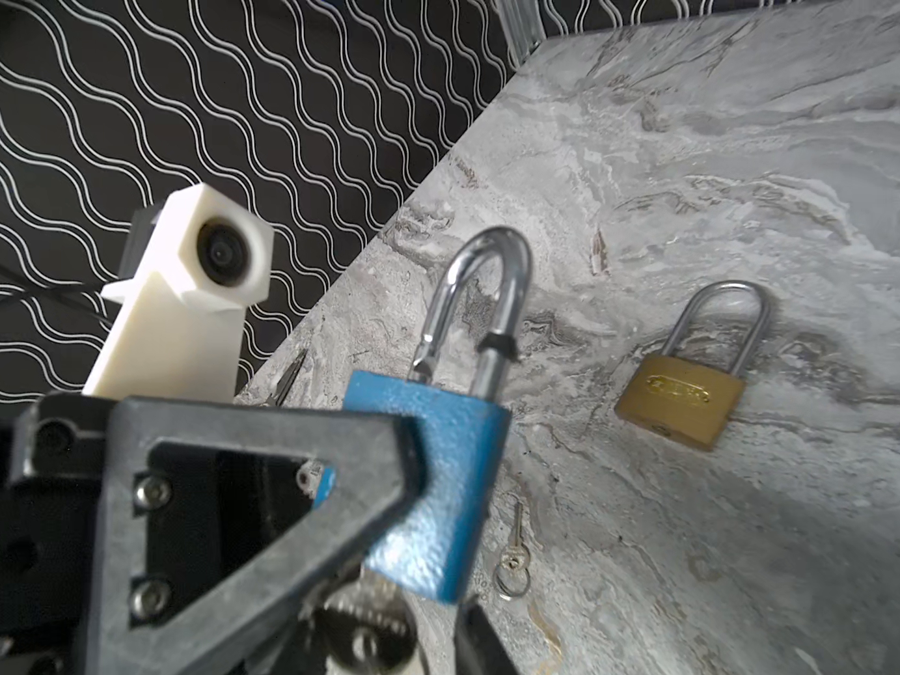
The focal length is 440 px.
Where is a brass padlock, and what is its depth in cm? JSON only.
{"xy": [677, 401], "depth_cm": 26.9}
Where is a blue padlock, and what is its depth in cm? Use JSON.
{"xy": [440, 474], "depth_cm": 7.9}
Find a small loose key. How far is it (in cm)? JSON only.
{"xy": [513, 558], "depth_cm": 28.6}
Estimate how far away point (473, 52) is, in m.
0.633
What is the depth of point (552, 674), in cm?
24.5
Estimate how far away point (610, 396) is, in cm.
30.8
